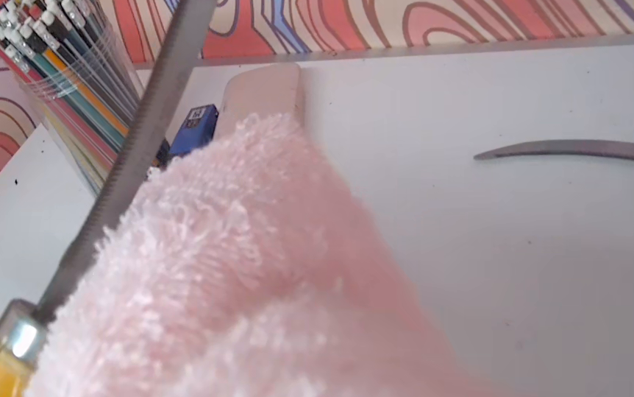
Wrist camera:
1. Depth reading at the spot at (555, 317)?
Depth: 31.0 cm.
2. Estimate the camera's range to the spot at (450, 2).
I'd estimate 48.5 cm.
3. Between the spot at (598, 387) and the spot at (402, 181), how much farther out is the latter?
I'd say 10.7 cm.
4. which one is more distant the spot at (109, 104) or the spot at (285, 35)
The spot at (285, 35) is more distant.
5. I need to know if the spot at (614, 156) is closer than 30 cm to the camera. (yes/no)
no
